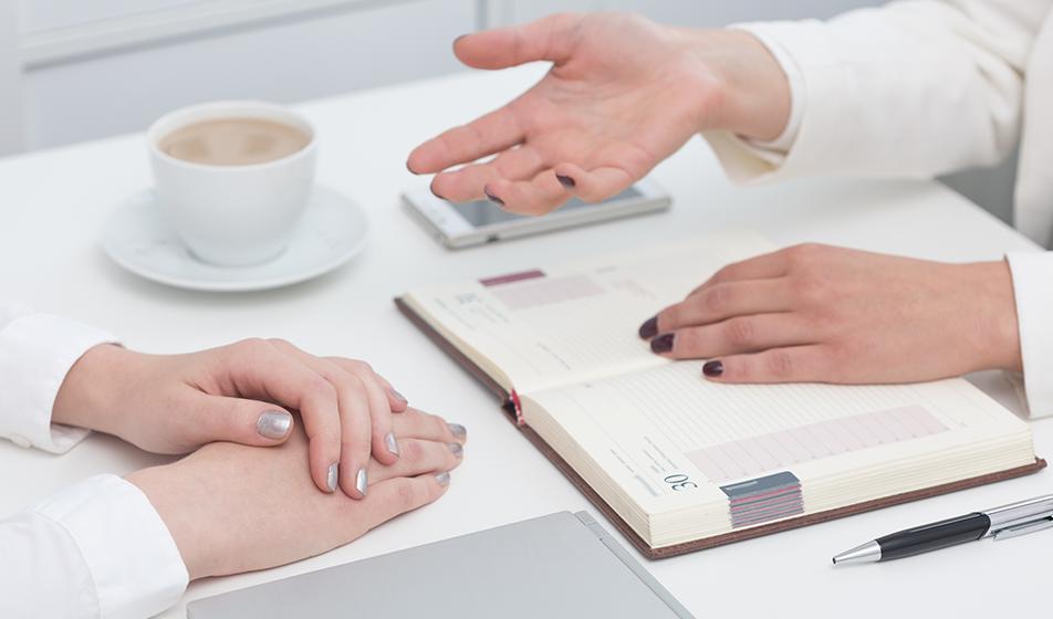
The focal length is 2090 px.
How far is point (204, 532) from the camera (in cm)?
87.8
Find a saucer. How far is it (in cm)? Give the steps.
Pixel: (189, 272)
Edges: (105, 250), (364, 241)
Apparent size = sqrt((364 - 105)**2 + (250 - 241)**2) = 259 px
Physical size ~ 13.9 cm
Depth = focal length * physical size / apparent size = 2090 * 13.9 / 259 = 112.2 cm
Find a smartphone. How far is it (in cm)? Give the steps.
Pixel: (513, 224)
Edges: (420, 222), (670, 205)
Apparent size = sqrt((670 - 420)**2 + (222 - 205)**2) = 251 px
Physical size ~ 14.0 cm
Depth = focal length * physical size / apparent size = 2090 * 14.0 / 251 = 116.6 cm
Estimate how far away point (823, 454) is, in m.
0.94
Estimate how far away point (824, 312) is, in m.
1.01
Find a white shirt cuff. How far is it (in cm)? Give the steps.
Pixel: (758, 150)
Edges: (743, 181), (786, 51)
Apparent size = sqrt((786 - 743)**2 + (181 - 51)**2) = 137 px
Physical size ~ 7.8 cm
Depth = focal length * physical size / apparent size = 2090 * 7.8 / 137 = 119.0 cm
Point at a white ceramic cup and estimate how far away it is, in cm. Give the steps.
Pixel: (232, 191)
Edges: (146, 136), (294, 224)
Apparent size = sqrt((294 - 146)**2 + (224 - 136)**2) = 172 px
Physical size ~ 8.9 cm
Depth = focal length * physical size / apparent size = 2090 * 8.9 / 172 = 108.1 cm
